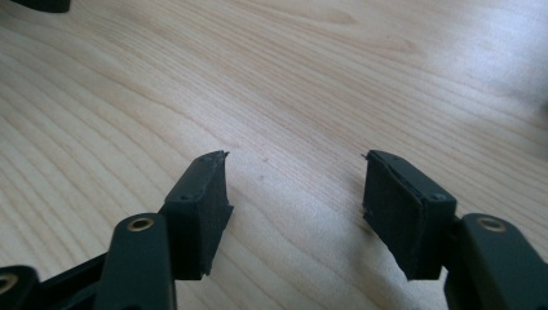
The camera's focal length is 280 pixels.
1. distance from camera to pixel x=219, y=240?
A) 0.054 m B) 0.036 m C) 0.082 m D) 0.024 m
C
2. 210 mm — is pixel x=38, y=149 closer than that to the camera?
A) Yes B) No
A
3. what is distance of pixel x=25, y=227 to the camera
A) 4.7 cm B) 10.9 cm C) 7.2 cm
B
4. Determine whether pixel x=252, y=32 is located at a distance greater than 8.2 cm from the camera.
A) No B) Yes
B
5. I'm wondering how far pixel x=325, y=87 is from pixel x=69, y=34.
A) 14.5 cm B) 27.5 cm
A
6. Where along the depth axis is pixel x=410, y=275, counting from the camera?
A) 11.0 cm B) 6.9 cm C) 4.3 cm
B
